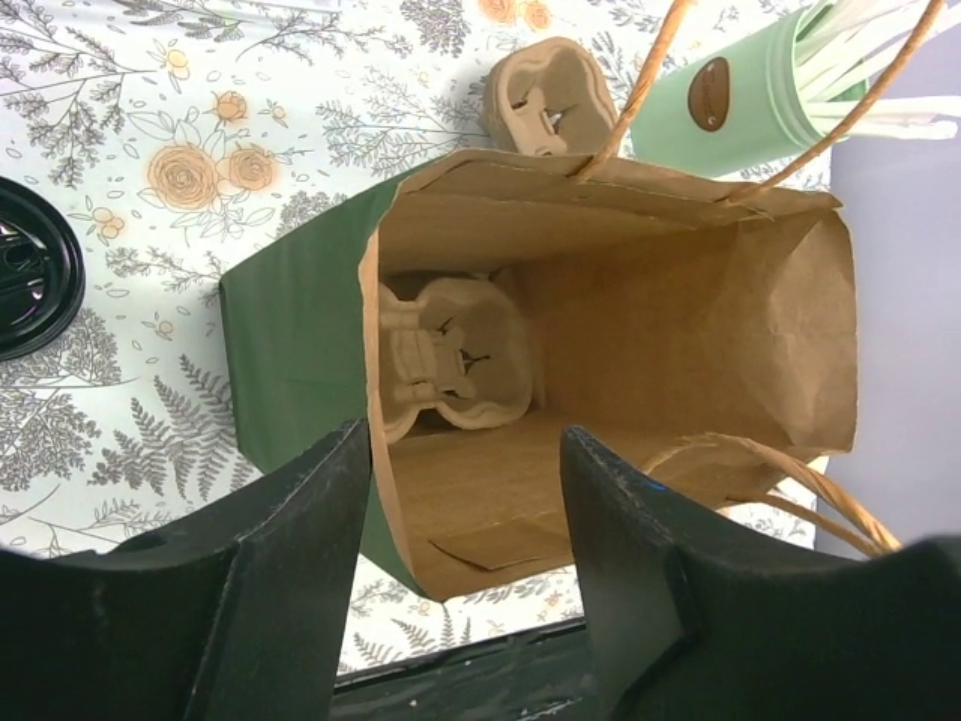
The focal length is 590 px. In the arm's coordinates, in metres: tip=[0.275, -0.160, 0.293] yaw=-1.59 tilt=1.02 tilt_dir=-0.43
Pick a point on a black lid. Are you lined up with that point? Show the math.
Black lid: pixel (41, 263)
Where the gripper would land if it went straight down: (242, 402)
Gap right in the image ≈ -0.102 m
Gap up in the image ≈ 0.072 m
Image right, in the arm's axes = (cos(yaw), sin(yaw)) = (cos(-1.59), sin(-1.59)) = (-0.019, -1.000)
Image up, in the arm's axes = (-sin(yaw), cos(yaw)) = (1.000, -0.019)
Move = gap right × image right + gap up × image up = -0.102 × (-0.019, -1.000) + 0.072 × (1.000, -0.019) = (0.074, 0.101) m
New position = tip + move = (0.275, -0.160) + (0.074, 0.101) = (0.349, -0.059) m
Distance to move = √(0.074² + 0.101²) = 0.125 m
Lined up (within 0.02 m)? 0.125 ≥ 0.02, so no
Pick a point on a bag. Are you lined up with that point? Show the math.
Bag: pixel (685, 311)
Where the gripper would land if it went straight down: (242, 402)
Gap right in the image ≈ 0.186 m
Gap up in the image ≈ 0.051 m
Image right, in the arm's axes = (cos(yaw), sin(yaw)) = (cos(-1.59), sin(-1.59)) = (-0.019, -1.000)
Image up, in the arm's axes = (-sin(yaw), cos(yaw)) = (1.000, -0.019)
Move = gap right × image right + gap up × image up = 0.186 × (-0.019, -1.000) + 0.051 × (1.000, -0.019) = (0.047, -0.187) m
New position = tip + move = (0.275, -0.160) + (0.047, -0.187) = (0.322, -0.347) m
Distance to move = √(0.047² + (-0.187)²) = 0.193 m
Lined up (within 0.02 m)? 0.193 ≥ 0.02, so no
